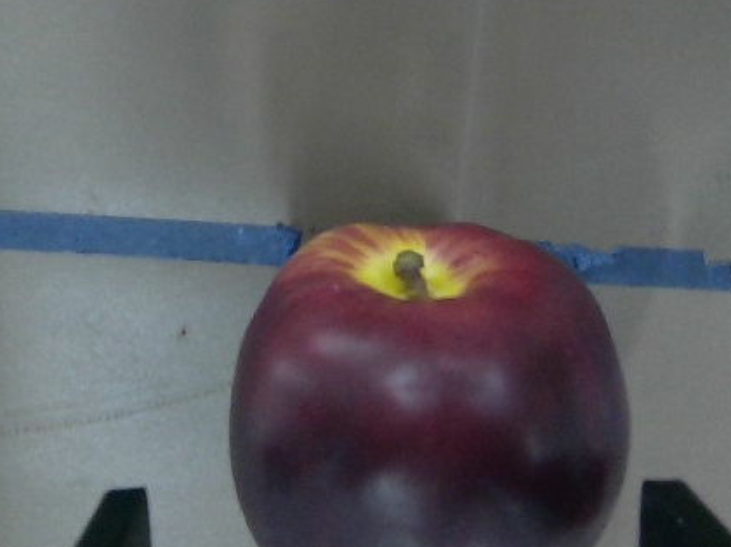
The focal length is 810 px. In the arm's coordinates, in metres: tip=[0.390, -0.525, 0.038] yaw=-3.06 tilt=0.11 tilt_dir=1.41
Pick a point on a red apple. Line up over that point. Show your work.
Red apple: at (428, 410)
Spot straight below the gripper: (389, 502)
Offset right in the picture ~ 0.005 m
Offset up in the picture ~ 0.032 m
Picture right, in the arm's axes = (cos(yaw), sin(yaw)) = (cos(-3.06), sin(-3.06)) = (-0.997, -0.082)
Picture up, in the arm's axes = (-sin(yaw), cos(yaw)) = (0.082, -0.997)
Move = offset right * picture right + offset up * picture up = 0.005 * (-0.997, -0.082) + 0.032 * (0.082, -0.997) = (-0.002, -0.032) m
New position = tip + move = (0.390, -0.525) + (-0.002, -0.032) = (0.388, -0.557) m
Distance to move = sqrt((-0.002)**2 + (-0.032)**2) = 0.032 m
Lined up before moving (within 0.02 m)? 0.032 >= 0.02, so no
